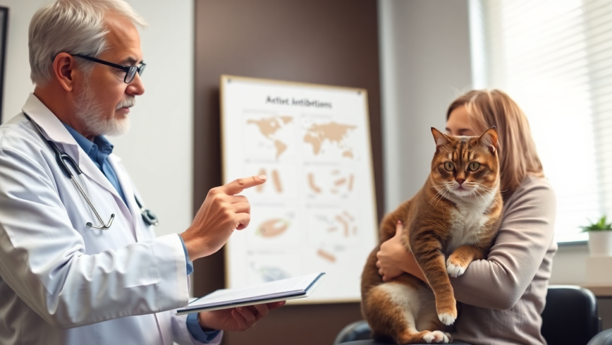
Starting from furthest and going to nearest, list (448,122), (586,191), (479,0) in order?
(479,0) > (586,191) > (448,122)

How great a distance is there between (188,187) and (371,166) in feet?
3.49

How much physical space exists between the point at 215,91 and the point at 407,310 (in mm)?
1798

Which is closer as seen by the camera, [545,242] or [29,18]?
[545,242]

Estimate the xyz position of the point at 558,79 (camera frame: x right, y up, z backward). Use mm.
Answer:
(1165, 429, -2410)

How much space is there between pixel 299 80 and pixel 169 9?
0.82 metres

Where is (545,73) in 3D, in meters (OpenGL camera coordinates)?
(1.14, 0.47, -2.48)

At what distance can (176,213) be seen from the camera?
2703 millimetres

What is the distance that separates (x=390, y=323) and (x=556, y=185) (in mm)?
1360

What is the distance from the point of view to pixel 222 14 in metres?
2.92

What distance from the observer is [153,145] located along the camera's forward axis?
8.87 ft

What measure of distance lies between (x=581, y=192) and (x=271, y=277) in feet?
5.00

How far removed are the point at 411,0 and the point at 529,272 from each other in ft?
7.66

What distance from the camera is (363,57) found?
10.7 ft

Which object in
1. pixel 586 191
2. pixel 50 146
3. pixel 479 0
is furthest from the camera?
pixel 479 0

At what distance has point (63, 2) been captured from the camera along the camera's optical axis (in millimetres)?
1403

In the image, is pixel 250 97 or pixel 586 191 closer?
pixel 586 191

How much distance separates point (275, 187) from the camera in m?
2.83

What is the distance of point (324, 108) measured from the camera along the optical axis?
9.95ft

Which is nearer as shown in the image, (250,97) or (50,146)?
(50,146)

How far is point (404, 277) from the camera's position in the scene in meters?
1.52

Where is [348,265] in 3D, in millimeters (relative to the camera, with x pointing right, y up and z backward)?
(237, -512, -2898)

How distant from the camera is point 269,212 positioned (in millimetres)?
2793
